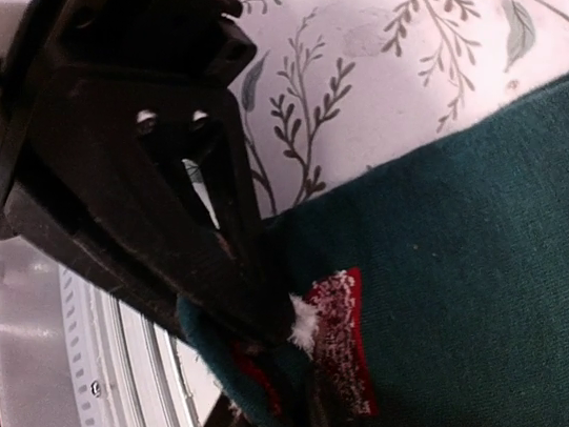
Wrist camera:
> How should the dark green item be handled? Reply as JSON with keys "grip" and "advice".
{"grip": "gentle pinch on a fold", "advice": "Lift slowly so the fabric doesn't snag or stretch."}
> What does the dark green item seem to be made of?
It seems to be made of soft knitted or woven fabric.
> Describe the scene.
A black gripper is at a dark green fabric item that has a patch of red and white fuzzy material. The fabric lies against a pale surface printed with grey leafy sprigs. A white ridged plastic-looking object is at the lower left.
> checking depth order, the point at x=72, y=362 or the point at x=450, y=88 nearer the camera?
The point at x=450, y=88
